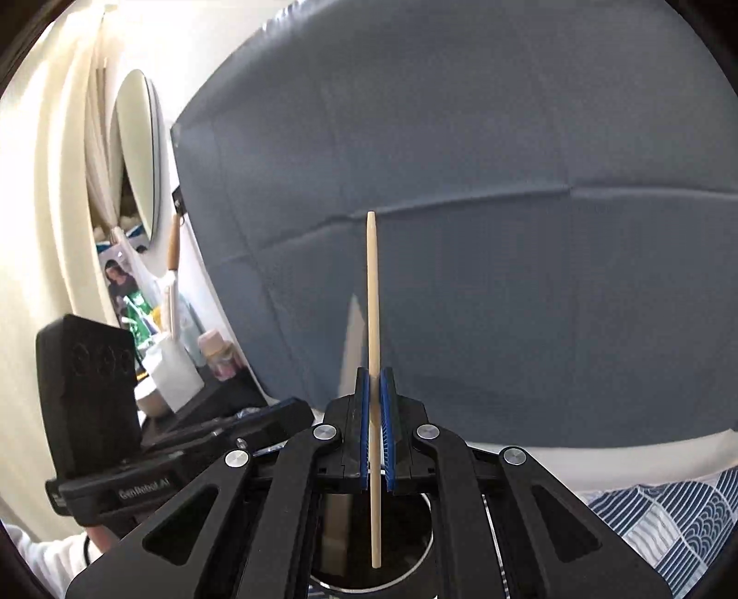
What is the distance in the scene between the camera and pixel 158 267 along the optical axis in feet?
2.105

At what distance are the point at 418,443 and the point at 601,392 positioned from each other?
27.0 centimetres

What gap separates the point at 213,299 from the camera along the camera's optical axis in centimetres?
53.8

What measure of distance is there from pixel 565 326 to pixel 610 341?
51 millimetres

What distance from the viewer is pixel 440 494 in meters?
0.055

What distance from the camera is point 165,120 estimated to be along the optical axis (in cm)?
38.6

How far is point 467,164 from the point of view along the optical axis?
198 mm

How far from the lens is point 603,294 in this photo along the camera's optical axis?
180 millimetres

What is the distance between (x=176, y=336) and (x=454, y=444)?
545 millimetres

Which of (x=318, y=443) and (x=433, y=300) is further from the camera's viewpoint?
(x=433, y=300)

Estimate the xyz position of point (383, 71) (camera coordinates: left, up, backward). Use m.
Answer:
(-0.013, 0.209, -0.189)

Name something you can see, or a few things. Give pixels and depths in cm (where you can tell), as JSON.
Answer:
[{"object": "blurred chopstick", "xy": [348, 341], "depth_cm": 36.2}, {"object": "white jug", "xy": [171, 364], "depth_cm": 47.7}, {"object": "cup", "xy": [415, 549]}]

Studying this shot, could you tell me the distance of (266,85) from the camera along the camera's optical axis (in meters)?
0.248

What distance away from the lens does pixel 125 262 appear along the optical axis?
2.676ft

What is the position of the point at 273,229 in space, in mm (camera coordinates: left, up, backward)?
(121, 99, -342)

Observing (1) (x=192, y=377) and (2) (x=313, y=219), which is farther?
(1) (x=192, y=377)

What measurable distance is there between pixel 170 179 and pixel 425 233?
55.7 centimetres

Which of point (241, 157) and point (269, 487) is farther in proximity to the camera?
point (241, 157)
